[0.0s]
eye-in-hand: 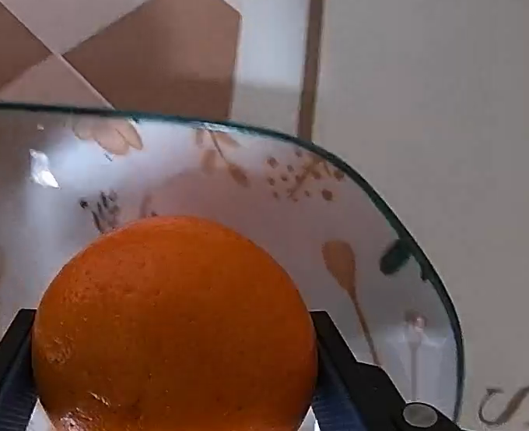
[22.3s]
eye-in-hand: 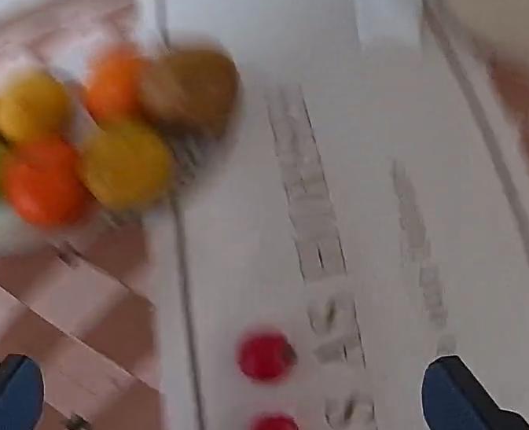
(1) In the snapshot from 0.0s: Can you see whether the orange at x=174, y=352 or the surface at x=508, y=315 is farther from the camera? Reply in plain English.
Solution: My answer is the surface at x=508, y=315.
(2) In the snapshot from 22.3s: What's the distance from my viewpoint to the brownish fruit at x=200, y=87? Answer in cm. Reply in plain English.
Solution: About 27.7 centimeters.
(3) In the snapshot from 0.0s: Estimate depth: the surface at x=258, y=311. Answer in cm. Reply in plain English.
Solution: Roughly 8.7 centimeters.
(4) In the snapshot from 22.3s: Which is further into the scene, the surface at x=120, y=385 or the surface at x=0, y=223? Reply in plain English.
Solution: The surface at x=0, y=223.
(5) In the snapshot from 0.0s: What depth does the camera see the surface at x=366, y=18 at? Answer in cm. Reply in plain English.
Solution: I'd estimate 13.8 centimeters.
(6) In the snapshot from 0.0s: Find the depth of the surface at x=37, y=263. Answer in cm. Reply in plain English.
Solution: I'd estimate 13.6 centimeters.
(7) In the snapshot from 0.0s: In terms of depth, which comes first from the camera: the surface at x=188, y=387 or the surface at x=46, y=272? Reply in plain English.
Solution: The surface at x=188, y=387 is closest.
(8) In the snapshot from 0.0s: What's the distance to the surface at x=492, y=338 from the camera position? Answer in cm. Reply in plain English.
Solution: It's roughly 13.9 centimeters from the lens.
